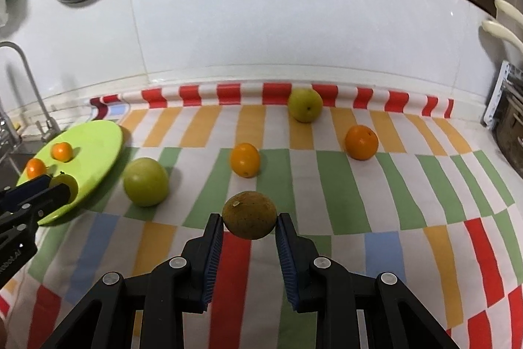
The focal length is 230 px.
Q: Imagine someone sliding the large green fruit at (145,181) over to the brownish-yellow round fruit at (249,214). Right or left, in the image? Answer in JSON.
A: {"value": "right"}
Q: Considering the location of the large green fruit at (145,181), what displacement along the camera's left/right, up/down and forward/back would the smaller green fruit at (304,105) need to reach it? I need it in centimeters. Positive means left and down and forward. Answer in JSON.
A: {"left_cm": 17.2, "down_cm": 9.3, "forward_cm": -9.2}
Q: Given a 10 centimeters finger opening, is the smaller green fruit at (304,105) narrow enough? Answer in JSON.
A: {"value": true}
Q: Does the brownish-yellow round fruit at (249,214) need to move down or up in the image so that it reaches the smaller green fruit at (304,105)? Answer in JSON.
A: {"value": "up"}
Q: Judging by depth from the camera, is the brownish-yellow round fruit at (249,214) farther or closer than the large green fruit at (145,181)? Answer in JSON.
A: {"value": "closer"}
